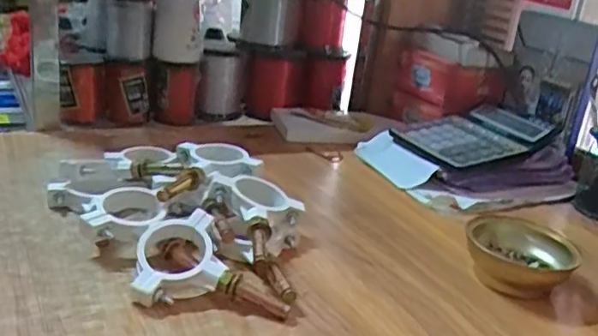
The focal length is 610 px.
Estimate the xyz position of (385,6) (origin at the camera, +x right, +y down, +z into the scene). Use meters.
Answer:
(0.136, -0.253, 0.953)

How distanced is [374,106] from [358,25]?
0.139 m

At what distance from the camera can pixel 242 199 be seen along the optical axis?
54.9 centimetres

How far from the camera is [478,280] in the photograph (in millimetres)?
546

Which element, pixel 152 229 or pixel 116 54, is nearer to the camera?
pixel 152 229

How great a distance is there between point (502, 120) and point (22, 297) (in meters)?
0.642

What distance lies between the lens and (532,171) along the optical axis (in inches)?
31.07

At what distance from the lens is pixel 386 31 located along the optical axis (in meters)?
0.976

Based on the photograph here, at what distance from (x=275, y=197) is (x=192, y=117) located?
0.391 m

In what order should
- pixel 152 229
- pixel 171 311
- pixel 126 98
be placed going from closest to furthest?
pixel 171 311
pixel 152 229
pixel 126 98

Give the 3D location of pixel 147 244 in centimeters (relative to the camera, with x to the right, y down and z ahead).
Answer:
(-12.1, 6.1, 48.5)

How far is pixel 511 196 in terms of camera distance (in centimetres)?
74.8

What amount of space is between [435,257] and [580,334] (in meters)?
0.139

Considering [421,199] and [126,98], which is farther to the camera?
[126,98]

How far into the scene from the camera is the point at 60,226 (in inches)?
21.19

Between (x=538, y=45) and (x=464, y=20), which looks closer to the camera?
(x=538, y=45)

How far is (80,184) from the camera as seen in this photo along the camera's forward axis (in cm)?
57.0

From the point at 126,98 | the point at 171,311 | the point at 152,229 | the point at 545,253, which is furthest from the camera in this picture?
the point at 126,98

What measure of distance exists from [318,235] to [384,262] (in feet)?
0.244

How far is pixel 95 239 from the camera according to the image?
496 mm

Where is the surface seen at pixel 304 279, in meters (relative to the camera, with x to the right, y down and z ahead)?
(0.005, 0.094, 0.510)

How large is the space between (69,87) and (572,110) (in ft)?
2.192

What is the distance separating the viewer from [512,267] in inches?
21.04
